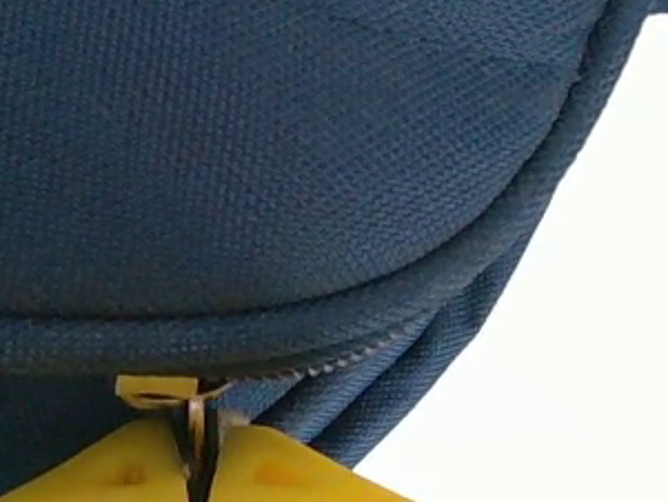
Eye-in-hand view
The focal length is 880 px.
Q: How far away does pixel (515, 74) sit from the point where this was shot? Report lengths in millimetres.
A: About 100 mm from the camera.
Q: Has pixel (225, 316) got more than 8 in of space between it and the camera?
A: No
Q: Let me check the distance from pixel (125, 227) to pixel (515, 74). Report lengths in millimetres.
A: They're about 48 mm apart.
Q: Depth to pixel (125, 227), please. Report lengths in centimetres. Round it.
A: Its depth is about 8 cm.
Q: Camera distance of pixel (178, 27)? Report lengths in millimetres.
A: Estimated at 77 mm.
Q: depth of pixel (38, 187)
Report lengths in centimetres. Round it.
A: Maybe 7 cm.
